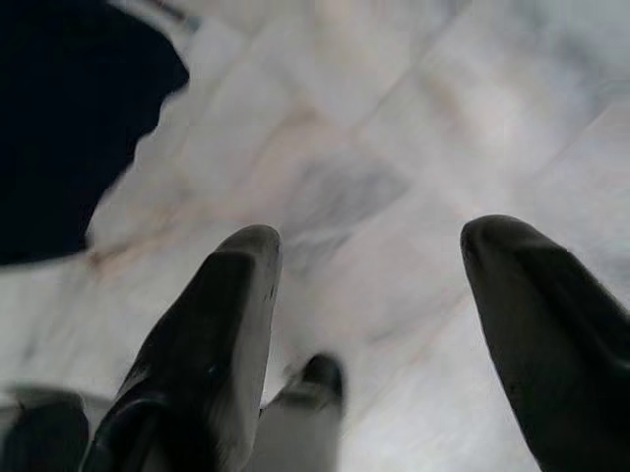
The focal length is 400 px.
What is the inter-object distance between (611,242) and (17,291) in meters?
1.091

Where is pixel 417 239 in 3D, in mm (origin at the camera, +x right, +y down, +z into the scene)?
(159, 11, 613)

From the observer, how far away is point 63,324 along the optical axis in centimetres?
80.4

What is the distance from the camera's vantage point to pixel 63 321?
0.805 metres

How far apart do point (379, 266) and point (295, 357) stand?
0.645 ft

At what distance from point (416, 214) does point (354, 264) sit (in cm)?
12.3

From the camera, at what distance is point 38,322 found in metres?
0.815

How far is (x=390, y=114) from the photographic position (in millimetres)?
643

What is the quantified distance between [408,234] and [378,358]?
196mm

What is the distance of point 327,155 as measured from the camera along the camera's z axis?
0.662 m

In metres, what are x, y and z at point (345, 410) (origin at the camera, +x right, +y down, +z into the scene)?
(0.047, 0.275, 0.610)

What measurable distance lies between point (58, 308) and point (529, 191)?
2.960ft

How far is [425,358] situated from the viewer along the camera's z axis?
0.599 m

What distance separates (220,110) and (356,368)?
0.538m

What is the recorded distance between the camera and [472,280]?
10.1 centimetres

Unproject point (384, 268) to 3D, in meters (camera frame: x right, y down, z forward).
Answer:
(0.108, 0.057, 0.619)

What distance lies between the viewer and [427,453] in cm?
59.2

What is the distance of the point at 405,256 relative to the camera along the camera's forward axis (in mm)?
614
